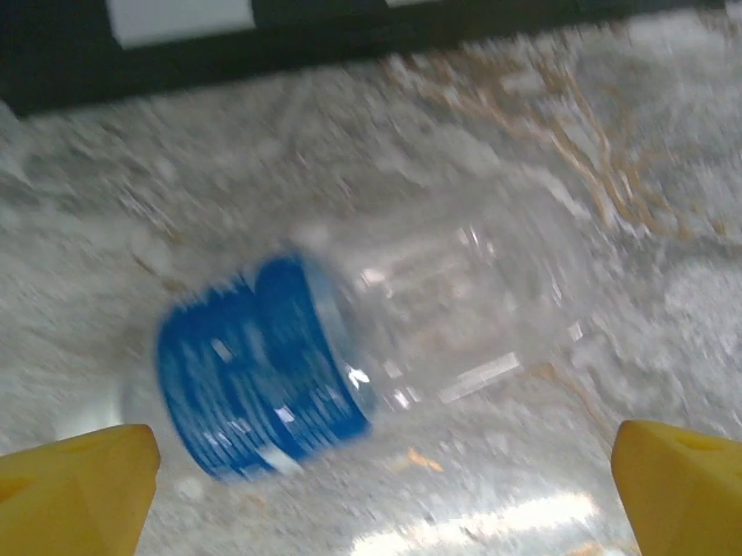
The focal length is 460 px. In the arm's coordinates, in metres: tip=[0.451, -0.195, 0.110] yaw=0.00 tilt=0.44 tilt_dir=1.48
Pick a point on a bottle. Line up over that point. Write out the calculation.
Bottle: at (402, 307)
Going straight down, the gripper lands at: (373, 364)
Gap right in the image ~ 0.011 m
Gap up in the image ~ 0.023 m
Image right, in the arm's axes = (cos(yaw), sin(yaw)) = (cos(0.00), sin(0.00)) = (1.000, 0.000)
Image up, in the arm's axes = (-sin(yaw), cos(yaw)) = (0.000, 1.000)
Move = gap right * image right + gap up * image up = 0.011 * (1.000, 0.000) + 0.023 * (0.000, 1.000) = (0.011, 0.023) m
Goal = tip + move = (0.451, -0.195) + (0.011, 0.023) = (0.462, -0.172) m
Distance to move = sqrt(0.011**2 + 0.023**2) = 0.025 m
Lined up already (within 0.02 m)? 0.025 >= 0.02, so no
